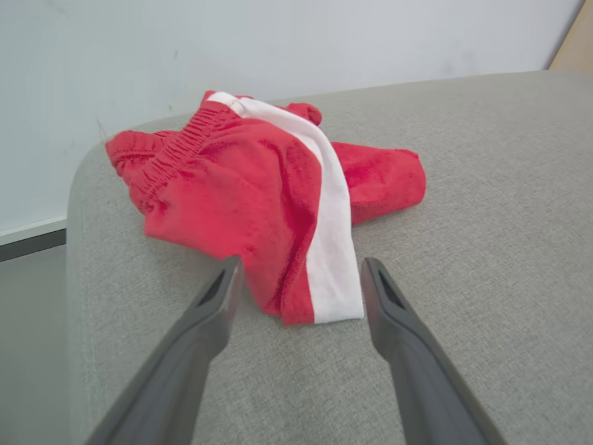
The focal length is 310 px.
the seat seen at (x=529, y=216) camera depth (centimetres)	21.4
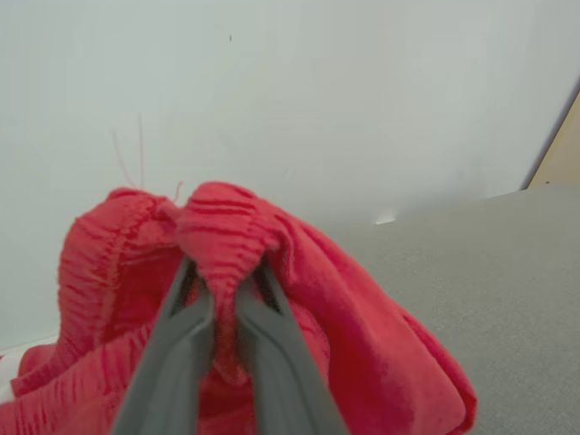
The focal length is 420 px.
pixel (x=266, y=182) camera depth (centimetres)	84.9
